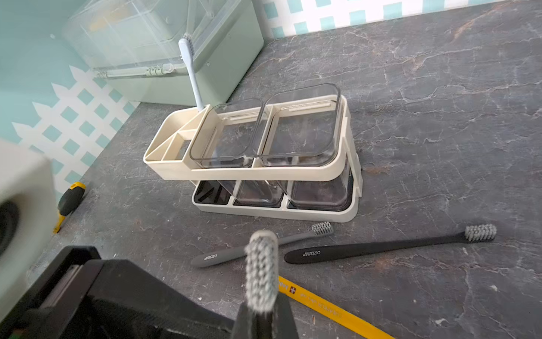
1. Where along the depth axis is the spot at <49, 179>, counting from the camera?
Approximately 59mm
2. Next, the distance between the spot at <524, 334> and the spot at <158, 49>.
Approximately 541mm
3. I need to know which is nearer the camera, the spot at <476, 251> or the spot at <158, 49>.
The spot at <476, 251>
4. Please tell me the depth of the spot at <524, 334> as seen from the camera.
Approximately 183mm
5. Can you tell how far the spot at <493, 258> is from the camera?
Approximately 213mm
